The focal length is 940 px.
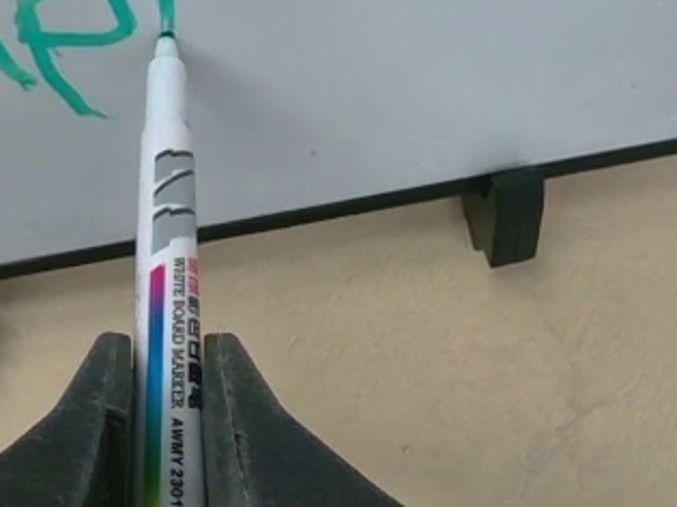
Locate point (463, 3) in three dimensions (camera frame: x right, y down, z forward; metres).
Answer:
(0.025, -0.053, 0.207)

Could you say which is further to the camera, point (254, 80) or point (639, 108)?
point (639, 108)

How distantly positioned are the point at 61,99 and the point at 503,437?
0.516 feet

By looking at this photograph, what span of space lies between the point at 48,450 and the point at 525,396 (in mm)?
204

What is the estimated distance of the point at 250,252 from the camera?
27.0 cm

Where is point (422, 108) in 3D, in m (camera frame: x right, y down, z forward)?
(0.019, -0.034, 0.226)

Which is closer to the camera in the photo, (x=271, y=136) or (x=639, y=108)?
(x=271, y=136)

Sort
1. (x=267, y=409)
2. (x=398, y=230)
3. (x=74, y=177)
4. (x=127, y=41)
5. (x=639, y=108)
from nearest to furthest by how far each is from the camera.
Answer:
(x=267, y=409) < (x=127, y=41) < (x=74, y=177) < (x=639, y=108) < (x=398, y=230)

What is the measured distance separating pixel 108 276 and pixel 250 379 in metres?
0.154

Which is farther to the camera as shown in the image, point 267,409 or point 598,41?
point 598,41

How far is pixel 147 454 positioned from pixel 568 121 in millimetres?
160

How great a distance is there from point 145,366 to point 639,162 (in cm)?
17.2

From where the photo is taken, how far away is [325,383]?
270 mm

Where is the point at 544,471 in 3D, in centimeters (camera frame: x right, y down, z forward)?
(5.7, 6.2, 27.6)

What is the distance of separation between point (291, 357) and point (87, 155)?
90mm

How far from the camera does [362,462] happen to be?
0.882 feet

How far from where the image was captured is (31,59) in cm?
18.7

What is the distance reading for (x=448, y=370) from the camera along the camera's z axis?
0.903ft

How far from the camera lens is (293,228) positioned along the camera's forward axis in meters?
0.273

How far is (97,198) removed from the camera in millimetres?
221

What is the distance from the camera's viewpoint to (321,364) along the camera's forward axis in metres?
0.270

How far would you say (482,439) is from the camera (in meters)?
0.275

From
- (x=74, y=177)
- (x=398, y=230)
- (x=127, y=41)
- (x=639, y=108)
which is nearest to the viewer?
(x=127, y=41)
